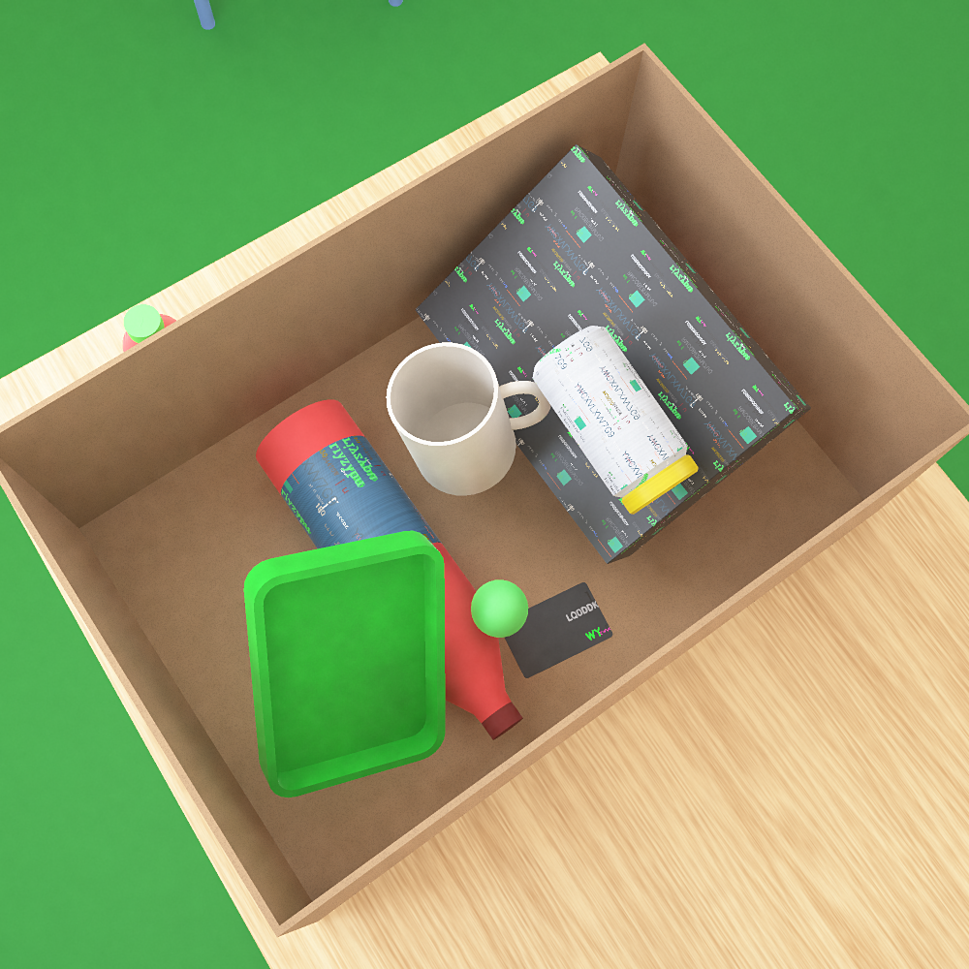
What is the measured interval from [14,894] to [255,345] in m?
1.266

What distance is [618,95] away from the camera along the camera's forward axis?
3.180 ft

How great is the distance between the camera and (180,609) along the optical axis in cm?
99.9

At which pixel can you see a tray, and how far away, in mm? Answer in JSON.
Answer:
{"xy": [347, 660], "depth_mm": 871}

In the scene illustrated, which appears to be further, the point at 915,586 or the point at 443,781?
the point at 915,586

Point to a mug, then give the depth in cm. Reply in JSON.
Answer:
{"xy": [453, 408], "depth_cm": 98.8}

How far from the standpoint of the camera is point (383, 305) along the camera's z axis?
102.5 cm

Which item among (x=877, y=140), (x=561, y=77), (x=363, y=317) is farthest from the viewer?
(x=877, y=140)

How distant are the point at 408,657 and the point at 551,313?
0.305 metres

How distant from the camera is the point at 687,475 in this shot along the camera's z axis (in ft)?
2.776

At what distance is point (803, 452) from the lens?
1057mm

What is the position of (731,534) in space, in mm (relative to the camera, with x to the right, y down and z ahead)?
(220, 45, 1031)

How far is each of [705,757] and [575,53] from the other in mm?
1735

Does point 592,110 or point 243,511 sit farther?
point 243,511

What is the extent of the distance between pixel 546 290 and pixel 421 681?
336mm

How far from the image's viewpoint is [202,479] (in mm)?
1036

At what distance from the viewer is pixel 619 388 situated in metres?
0.847

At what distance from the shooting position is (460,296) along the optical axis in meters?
0.994

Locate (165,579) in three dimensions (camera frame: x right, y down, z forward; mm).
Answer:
(-278, 83, 1007)
